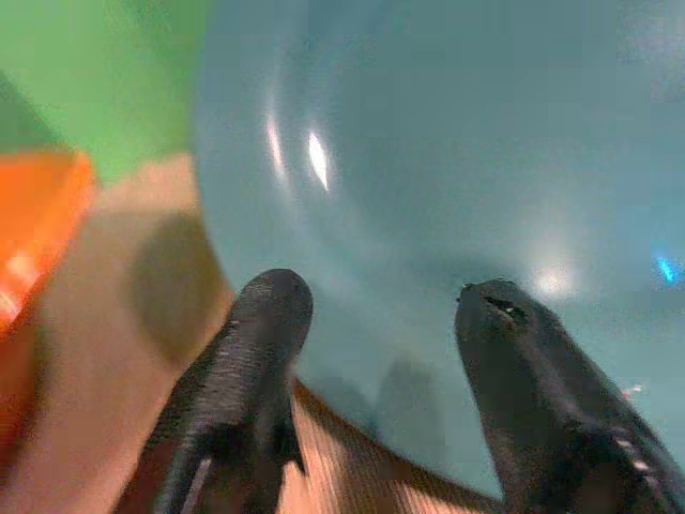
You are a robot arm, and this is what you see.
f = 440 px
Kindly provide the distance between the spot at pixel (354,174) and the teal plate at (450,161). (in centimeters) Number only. 3.4
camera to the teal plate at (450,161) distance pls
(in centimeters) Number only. 14.2
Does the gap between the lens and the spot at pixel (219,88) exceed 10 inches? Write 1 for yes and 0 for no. 0
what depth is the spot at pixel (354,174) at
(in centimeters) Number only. 15.7
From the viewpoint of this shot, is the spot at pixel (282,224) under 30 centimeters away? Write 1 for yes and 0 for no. 1
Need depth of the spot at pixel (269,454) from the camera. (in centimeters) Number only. 6.5
